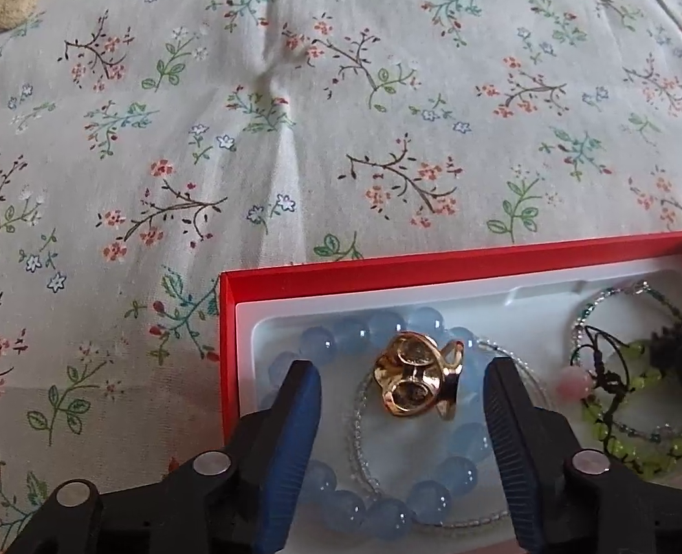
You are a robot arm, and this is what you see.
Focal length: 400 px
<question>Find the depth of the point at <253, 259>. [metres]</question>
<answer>around 0.195 m</answer>
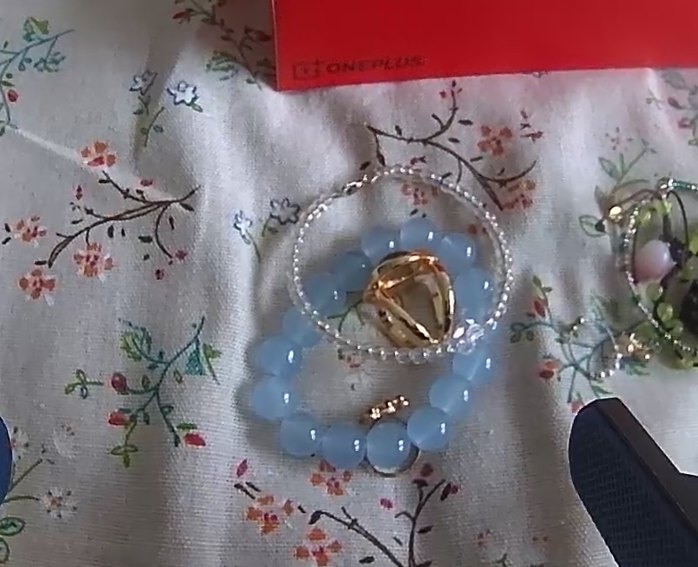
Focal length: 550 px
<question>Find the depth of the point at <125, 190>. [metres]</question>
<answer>around 0.187 m</answer>
